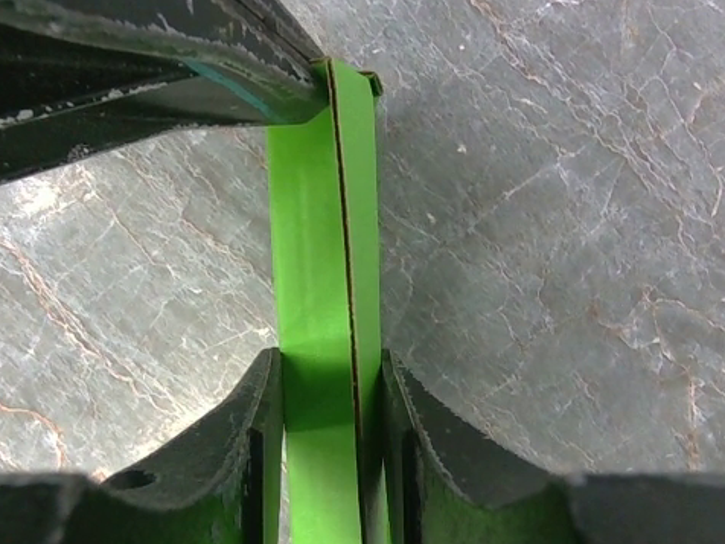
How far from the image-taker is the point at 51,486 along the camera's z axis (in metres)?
0.03

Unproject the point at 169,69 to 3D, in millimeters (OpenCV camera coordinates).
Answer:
(-28, -30, 87)

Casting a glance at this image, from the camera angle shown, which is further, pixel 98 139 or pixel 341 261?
pixel 341 261

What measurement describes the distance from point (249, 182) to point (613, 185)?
0.13 metres

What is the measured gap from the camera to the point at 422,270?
216 millimetres

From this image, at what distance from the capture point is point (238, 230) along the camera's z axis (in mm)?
213

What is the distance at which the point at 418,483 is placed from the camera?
0.268 feet

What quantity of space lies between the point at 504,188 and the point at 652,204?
0.05 meters

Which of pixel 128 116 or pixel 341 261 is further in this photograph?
pixel 341 261

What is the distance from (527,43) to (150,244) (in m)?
0.15

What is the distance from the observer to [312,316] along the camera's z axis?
135 millimetres

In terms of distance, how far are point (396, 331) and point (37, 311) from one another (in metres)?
0.13

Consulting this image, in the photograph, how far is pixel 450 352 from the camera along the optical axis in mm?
220

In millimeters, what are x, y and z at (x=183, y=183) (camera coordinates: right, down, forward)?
(-64, -31, 211)

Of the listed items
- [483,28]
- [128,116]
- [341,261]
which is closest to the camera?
[128,116]

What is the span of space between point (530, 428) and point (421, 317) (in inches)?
2.36

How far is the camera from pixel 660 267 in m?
0.22

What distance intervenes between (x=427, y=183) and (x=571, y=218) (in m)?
0.05

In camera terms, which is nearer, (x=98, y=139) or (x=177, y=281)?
(x=98, y=139)

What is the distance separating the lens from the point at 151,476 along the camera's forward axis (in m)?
0.07

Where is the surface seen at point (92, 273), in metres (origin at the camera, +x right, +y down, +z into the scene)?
(-0.099, 0.001, 0.214)

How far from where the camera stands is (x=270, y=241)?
21.4cm

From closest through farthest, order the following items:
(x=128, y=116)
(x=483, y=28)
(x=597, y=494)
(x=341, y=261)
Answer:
1. (x=597, y=494)
2. (x=128, y=116)
3. (x=341, y=261)
4. (x=483, y=28)
